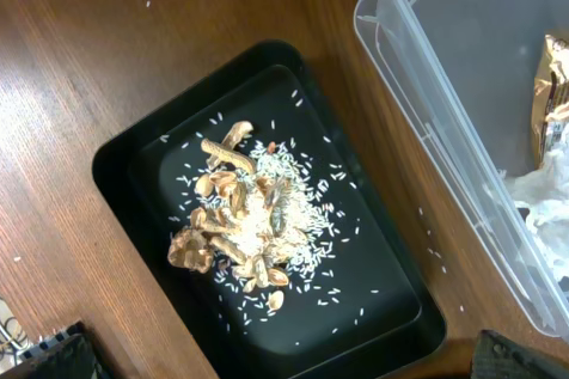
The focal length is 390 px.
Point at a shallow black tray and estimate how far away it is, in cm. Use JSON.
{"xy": [289, 362], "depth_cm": 36.3}
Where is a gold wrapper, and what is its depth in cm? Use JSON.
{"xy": [568, 67], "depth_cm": 26.6}
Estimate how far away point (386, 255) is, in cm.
33.4
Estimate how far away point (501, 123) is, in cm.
30.4
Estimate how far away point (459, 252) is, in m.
0.329
